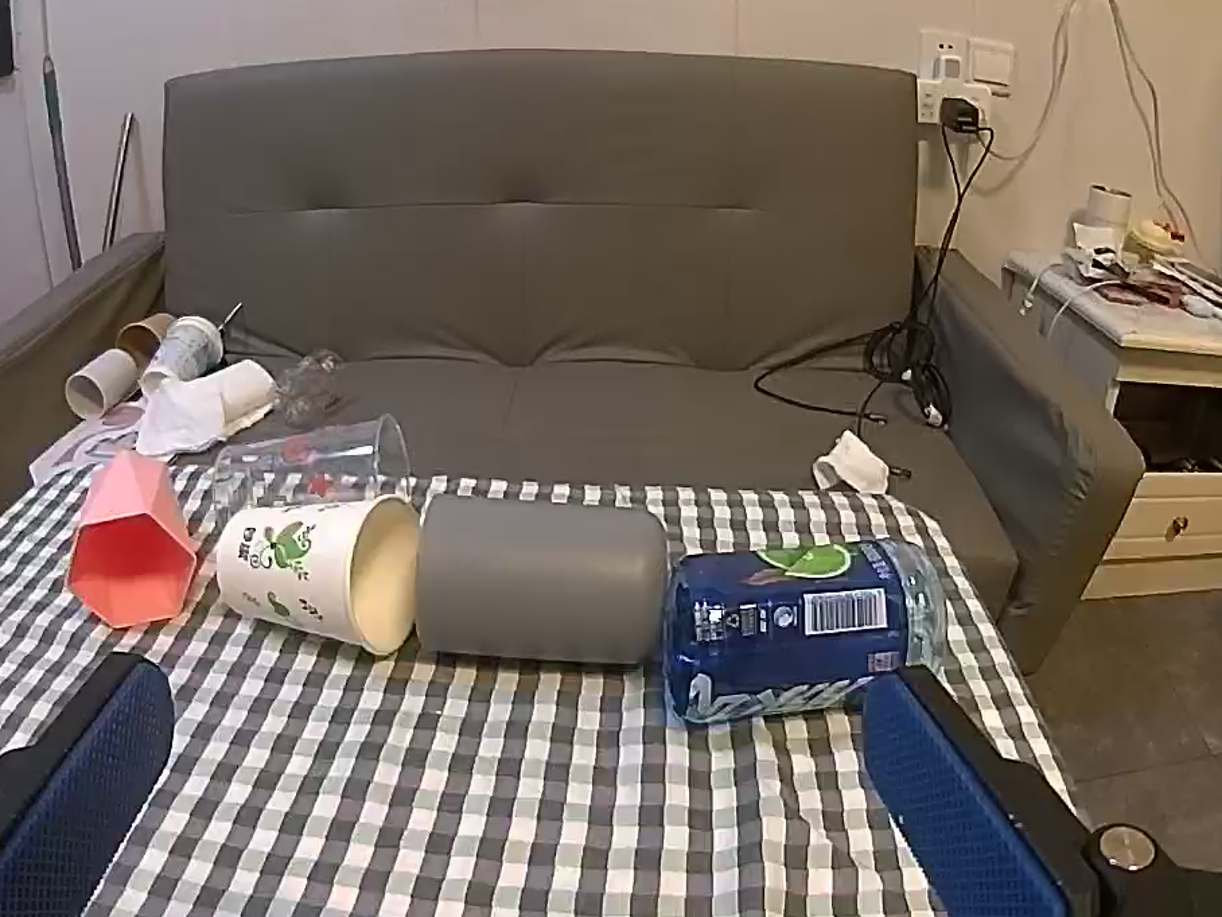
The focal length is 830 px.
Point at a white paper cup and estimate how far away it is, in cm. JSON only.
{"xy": [322, 571], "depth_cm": 34.4}
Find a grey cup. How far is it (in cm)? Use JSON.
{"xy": [540, 578], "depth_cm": 33.9}
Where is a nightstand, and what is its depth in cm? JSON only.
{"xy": [1183, 383], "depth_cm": 89.4}
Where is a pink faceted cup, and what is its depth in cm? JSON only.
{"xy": [129, 551], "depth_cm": 38.9}
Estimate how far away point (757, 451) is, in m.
0.951
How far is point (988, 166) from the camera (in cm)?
116.2
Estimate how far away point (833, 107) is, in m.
1.072
